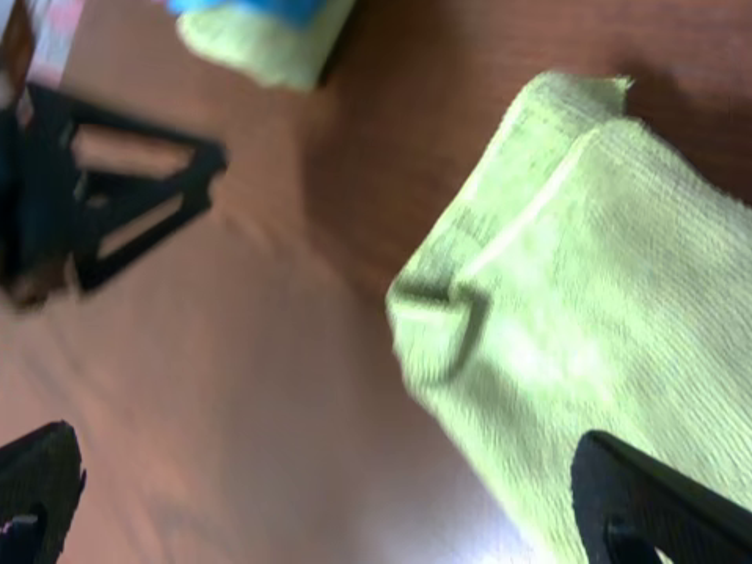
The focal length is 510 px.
[INFO] the cloth at (611, 303) z-depth: 15.4 cm
[INFO] the cloth at (611, 303) alignment move from the gripper axis: 8.8 cm right; 0.0 cm up
